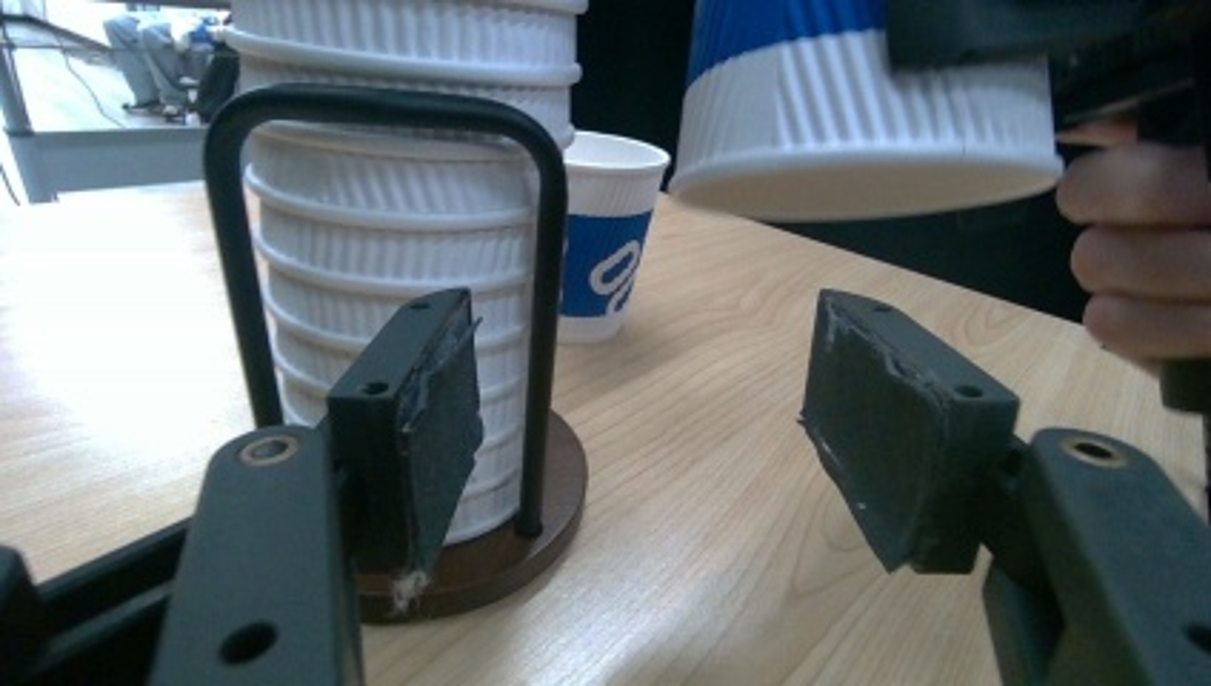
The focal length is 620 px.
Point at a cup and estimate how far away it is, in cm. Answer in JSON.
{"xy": [604, 192], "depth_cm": 26.7}
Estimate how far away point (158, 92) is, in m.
2.34
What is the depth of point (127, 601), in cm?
6.6
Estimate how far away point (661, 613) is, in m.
0.17
